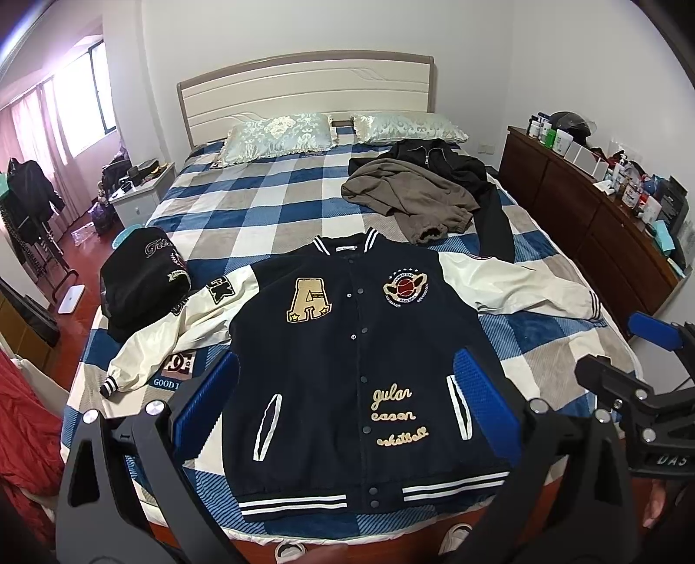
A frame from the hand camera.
the point at (387, 202) distance from viewpoint (mm) = 897
jacket visible = yes
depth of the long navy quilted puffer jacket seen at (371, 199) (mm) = not in the image
bed in view = yes
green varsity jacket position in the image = not found
